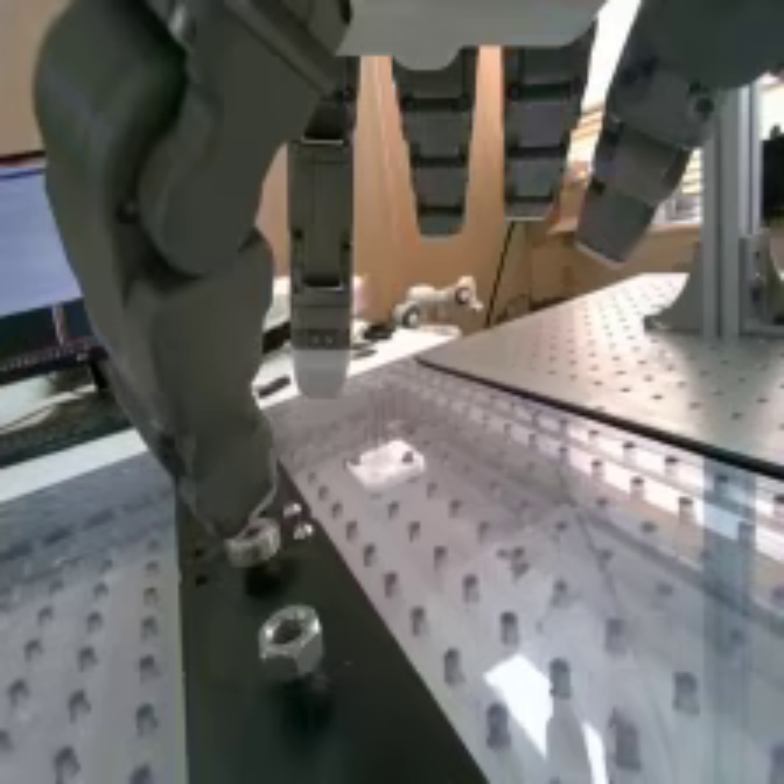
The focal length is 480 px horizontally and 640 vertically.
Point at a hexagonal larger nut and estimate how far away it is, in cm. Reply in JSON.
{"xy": [288, 642], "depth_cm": 15.4}
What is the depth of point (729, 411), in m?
0.28
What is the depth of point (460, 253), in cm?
305.5
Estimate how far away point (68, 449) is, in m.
0.78
